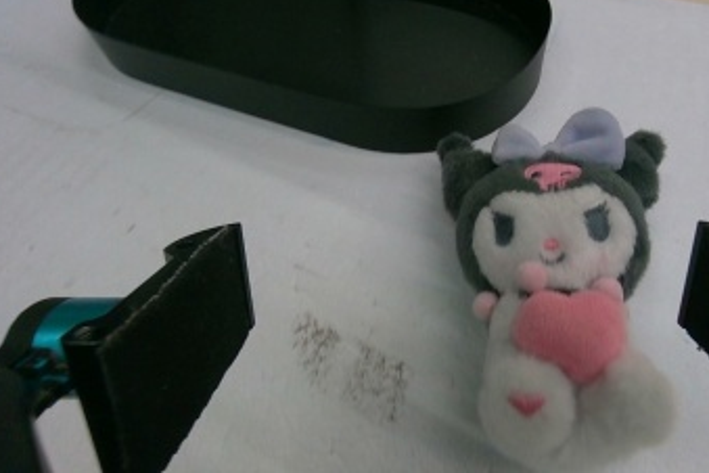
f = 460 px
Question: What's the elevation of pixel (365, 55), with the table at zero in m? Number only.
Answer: 0.000

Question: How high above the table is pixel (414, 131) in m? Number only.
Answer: 0.015

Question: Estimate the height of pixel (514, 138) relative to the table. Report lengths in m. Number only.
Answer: 0.043

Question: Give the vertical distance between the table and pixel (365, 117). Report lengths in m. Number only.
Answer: 0.022

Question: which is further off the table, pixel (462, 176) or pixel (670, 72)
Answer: pixel (462, 176)

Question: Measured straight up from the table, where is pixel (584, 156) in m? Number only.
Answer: 0.045

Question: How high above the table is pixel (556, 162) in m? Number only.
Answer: 0.045

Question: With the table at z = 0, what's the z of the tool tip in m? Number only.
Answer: 0.072

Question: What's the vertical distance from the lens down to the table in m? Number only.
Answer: 0.169

